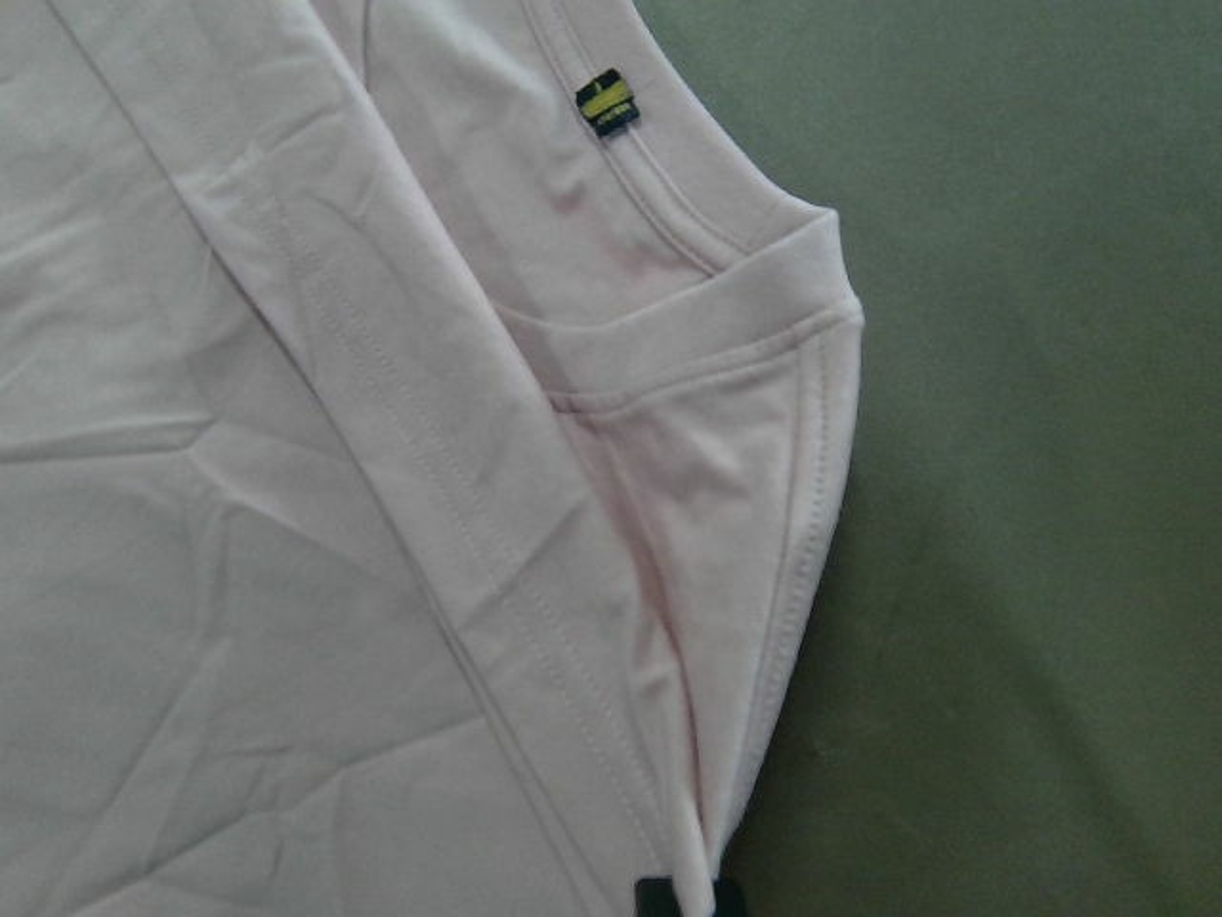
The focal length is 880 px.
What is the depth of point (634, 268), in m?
0.21
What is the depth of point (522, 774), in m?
0.20
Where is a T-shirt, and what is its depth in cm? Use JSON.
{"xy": [430, 362], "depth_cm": 21.3}
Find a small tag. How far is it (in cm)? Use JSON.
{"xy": [604, 100], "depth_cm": 21.9}
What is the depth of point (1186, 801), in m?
0.19
